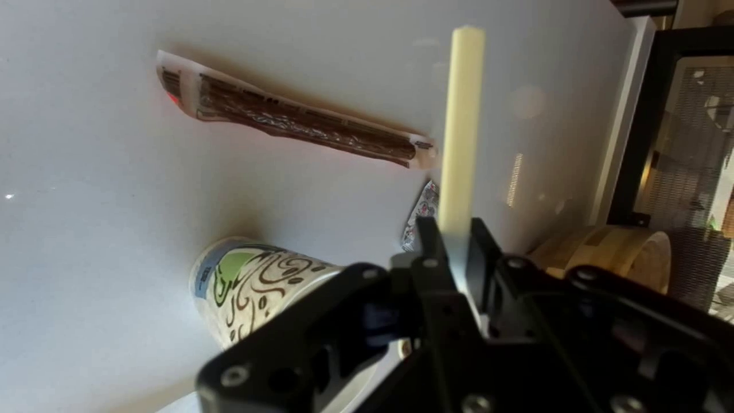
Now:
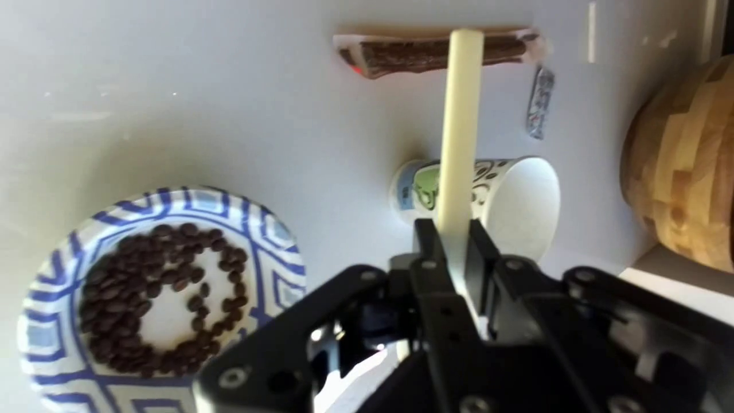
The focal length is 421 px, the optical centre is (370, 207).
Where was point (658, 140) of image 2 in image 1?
hidden
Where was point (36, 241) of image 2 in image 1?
out of view
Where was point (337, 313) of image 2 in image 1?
on the gripper
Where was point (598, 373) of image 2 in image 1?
on the gripper
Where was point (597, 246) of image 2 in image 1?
hidden
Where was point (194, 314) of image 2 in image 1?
out of view
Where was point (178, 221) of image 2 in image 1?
out of view
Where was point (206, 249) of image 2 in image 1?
out of view
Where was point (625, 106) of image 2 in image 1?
[512, 247]
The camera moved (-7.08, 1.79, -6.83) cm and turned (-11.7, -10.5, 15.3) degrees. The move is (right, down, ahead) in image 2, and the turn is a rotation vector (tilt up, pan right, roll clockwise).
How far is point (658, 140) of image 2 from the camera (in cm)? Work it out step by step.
In image 1: hidden, so can't triangulate
Depth by eye ≈ 52.0 cm
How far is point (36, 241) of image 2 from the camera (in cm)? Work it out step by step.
In image 1: out of view, so can't triangulate
Depth by eye ≈ 22.3 cm
